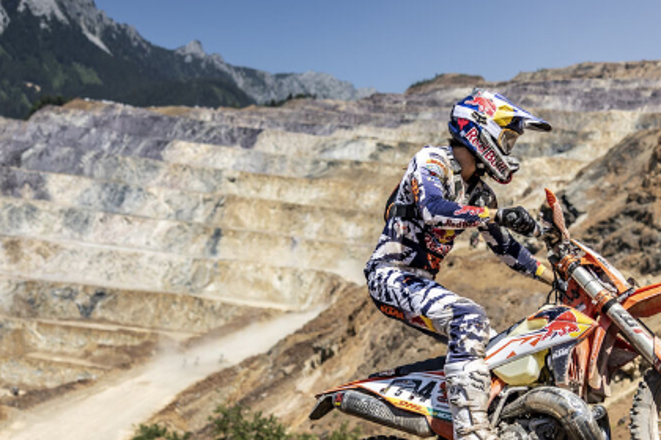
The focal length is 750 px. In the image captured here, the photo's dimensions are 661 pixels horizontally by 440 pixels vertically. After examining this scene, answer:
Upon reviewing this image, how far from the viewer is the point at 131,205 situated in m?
72.7

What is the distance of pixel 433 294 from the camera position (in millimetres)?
5786

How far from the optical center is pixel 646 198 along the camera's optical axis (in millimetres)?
26347

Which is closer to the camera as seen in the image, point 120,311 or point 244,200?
point 120,311

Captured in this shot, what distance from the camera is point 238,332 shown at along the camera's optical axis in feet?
166

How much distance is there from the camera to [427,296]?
228 inches

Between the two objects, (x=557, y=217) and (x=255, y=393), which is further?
(x=255, y=393)

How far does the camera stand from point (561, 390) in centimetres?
529

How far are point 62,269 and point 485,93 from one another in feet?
201

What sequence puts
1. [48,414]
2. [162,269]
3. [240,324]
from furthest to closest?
[162,269] > [240,324] > [48,414]

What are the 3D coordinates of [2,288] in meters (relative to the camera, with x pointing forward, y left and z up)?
(58.66, 25.06, -5.35)

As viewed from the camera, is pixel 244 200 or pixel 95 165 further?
pixel 95 165

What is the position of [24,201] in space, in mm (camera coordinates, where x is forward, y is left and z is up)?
(70224, 27715, 1485)

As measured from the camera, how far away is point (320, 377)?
28157 millimetres

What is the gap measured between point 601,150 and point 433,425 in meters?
74.6

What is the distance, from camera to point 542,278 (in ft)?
19.8

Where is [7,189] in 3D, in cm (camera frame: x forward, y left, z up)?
(7458, 3101, 277)

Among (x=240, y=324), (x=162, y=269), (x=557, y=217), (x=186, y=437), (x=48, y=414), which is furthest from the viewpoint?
(x=162, y=269)

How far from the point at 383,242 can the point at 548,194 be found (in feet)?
4.64

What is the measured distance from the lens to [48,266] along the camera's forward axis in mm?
62913

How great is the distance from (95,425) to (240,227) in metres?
37.6

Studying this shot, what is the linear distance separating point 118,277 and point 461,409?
59.3 m

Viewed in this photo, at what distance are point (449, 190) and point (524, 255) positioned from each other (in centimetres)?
93
